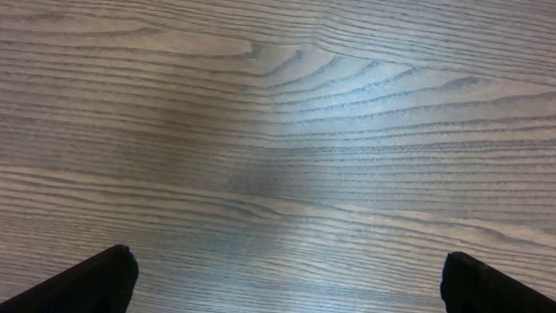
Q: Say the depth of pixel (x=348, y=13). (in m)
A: 0.253 m
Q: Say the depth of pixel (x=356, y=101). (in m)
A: 0.262 m
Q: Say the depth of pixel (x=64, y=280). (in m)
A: 0.072 m
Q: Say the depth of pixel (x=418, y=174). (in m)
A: 0.269 m
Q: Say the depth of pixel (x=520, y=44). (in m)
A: 0.256 m
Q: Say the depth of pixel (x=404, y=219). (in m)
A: 0.274 m
